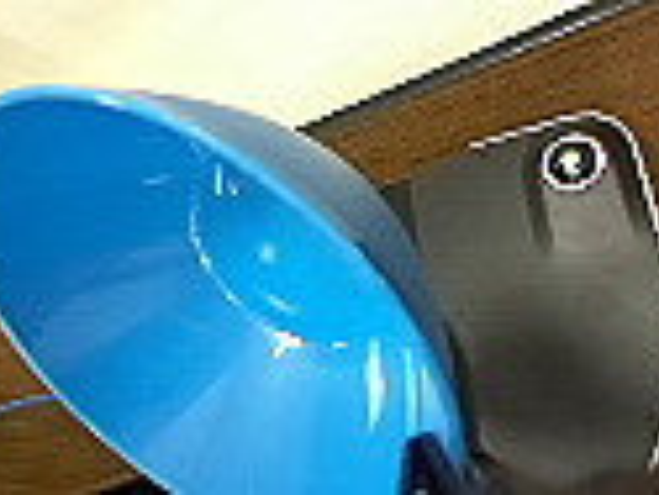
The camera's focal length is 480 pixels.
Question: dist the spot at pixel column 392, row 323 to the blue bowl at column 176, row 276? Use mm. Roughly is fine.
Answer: Approximately 94 millimetres

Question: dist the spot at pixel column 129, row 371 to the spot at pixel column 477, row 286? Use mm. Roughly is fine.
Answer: Approximately 359 millimetres

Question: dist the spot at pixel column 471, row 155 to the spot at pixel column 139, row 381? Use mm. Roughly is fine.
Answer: Approximately 415 millimetres

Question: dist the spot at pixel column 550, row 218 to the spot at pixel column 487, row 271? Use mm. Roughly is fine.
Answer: Approximately 79 millimetres

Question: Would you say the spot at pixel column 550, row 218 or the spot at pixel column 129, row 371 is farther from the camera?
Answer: The spot at pixel column 550, row 218

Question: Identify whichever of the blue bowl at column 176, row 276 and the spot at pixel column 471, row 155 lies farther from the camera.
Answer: The spot at pixel column 471, row 155

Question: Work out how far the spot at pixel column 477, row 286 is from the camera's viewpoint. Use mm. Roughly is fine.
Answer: Approximately 473 millimetres

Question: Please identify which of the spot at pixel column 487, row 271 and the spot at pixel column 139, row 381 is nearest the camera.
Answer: The spot at pixel column 139, row 381

